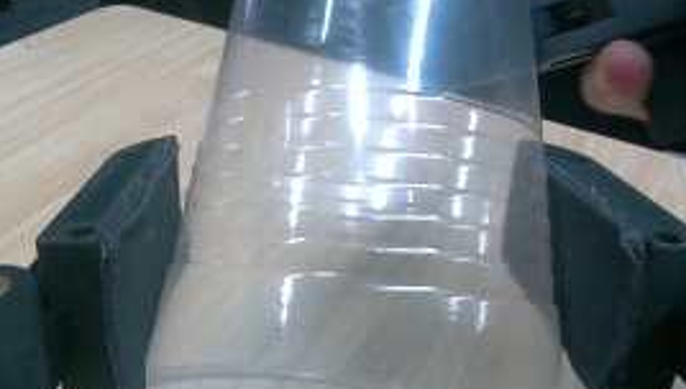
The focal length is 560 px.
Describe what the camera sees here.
A transparent ridged plastic cup fills the center of the view, between two black gripper jaws. Behind it is a light wood-grain surface, with dark areas beyond its edge. A blurry fingertip or thumb shows near the top right.

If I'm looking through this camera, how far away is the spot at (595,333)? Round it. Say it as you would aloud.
Three inches.

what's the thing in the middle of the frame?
It's a clear plastic cup with horizontal ridges around it.

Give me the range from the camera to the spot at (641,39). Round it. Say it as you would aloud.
Six inches.

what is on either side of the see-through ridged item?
A black gripper jaw is next to it on each side.

